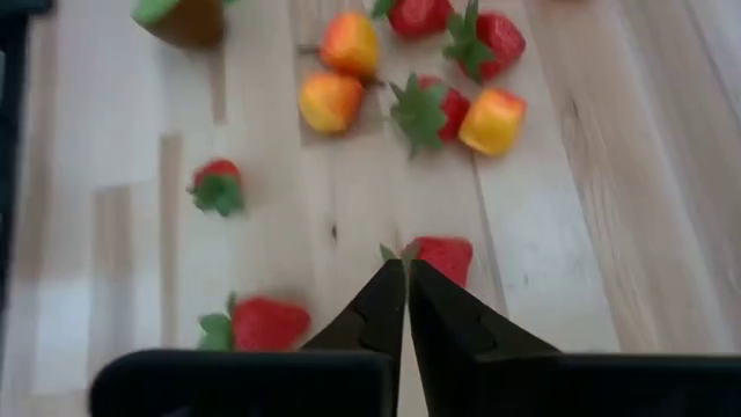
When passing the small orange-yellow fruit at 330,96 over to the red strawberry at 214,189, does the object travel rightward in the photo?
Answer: No.
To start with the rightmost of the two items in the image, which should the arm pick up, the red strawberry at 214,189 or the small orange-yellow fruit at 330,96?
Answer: The small orange-yellow fruit.
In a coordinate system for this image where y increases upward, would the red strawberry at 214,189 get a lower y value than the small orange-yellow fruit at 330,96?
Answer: Yes.
